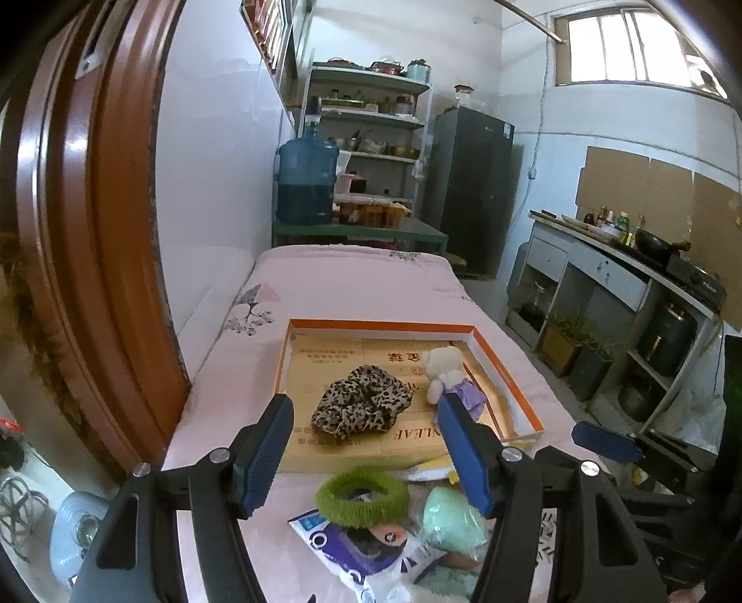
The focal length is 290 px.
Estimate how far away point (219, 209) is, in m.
0.414
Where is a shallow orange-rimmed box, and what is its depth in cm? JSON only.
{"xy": [380, 328], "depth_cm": 43.3}
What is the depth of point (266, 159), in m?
0.790
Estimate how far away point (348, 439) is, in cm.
27.9
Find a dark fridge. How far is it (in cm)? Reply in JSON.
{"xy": [473, 186], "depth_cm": 203.9}
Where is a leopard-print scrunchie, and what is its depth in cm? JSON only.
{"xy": [362, 408], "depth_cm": 28.9}
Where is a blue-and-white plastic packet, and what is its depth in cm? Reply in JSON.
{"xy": [357, 552], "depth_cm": 15.0}
